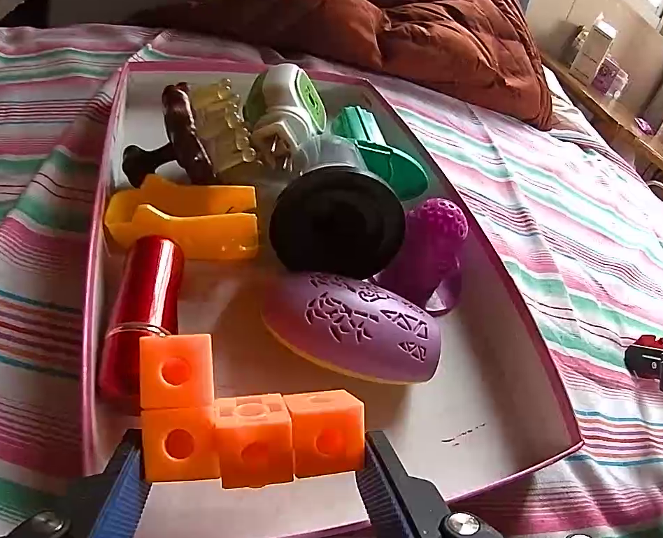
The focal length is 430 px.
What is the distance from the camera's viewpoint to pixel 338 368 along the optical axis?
0.156 meters

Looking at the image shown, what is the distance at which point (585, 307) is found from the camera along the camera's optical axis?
286 millimetres

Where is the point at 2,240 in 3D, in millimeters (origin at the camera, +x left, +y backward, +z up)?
(149, -156, 18)

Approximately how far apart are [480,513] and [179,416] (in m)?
0.130

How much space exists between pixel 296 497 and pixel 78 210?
17.5cm

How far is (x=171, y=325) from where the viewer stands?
0.466 feet

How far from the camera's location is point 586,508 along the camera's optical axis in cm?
16.4

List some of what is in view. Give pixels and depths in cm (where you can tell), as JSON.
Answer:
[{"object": "brown quilt", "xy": [397, 19]}, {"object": "pink-rimmed tray", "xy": [502, 368], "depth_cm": 20.0}, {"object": "purple oval shell", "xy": [352, 326], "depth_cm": 15.5}, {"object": "red cylinder", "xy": [145, 312], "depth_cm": 13.8}, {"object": "cluttered side table", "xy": [621, 117]}, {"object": "black disc", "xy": [338, 221], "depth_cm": 18.3}]

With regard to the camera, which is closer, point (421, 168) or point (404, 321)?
point (404, 321)

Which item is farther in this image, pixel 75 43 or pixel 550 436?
pixel 75 43

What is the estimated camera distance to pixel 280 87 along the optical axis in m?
0.226

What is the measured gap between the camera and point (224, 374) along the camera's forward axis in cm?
15.7

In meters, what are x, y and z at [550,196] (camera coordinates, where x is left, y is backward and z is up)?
(-0.223, -0.393, 0.078)

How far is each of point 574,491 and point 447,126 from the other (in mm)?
338

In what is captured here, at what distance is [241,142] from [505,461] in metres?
0.191

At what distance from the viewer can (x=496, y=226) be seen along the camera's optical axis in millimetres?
307

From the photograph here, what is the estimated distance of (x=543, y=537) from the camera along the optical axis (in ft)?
0.490

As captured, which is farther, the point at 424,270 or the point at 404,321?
the point at 424,270
